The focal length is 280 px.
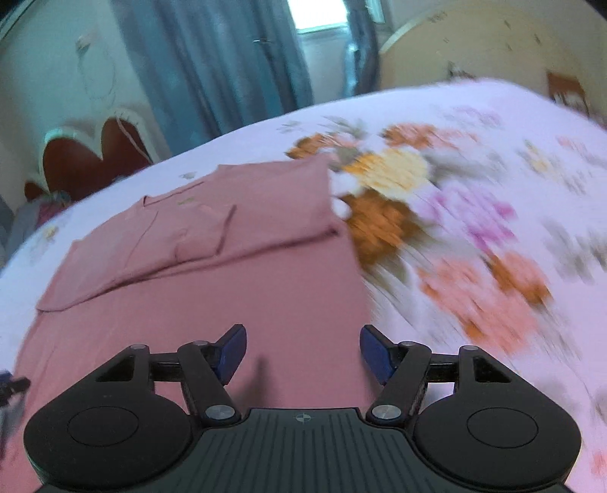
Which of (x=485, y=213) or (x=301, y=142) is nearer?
(x=485, y=213)

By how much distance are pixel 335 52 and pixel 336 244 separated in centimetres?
137.4

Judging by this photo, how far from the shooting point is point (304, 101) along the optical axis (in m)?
1.216

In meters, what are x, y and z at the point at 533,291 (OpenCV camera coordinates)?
(0.181, 0.023, 0.167)

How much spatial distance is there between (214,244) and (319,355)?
188 mm

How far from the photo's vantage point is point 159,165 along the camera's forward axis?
0.627m

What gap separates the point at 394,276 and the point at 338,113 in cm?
44.0

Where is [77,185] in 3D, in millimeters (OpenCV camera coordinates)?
(-1552, -527, 1446)

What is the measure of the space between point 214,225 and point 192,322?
148 mm

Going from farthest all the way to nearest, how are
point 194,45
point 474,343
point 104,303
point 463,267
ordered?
point 194,45 → point 104,303 → point 463,267 → point 474,343

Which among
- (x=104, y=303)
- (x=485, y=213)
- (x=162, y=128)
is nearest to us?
(x=485, y=213)

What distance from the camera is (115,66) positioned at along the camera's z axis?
1047 mm

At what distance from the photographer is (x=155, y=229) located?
1.233 ft

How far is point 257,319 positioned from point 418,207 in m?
0.195

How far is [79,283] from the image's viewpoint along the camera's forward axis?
332 mm

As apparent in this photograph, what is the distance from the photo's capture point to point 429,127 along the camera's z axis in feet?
1.339

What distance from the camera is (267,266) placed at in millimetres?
258

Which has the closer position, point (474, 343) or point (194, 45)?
point (474, 343)

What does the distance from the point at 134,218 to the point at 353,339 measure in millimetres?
435

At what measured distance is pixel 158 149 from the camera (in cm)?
142.0

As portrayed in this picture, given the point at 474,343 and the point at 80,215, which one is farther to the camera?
the point at 80,215

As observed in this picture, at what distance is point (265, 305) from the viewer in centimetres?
22.4

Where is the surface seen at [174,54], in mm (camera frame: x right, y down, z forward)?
(-631, -1020, 1010)
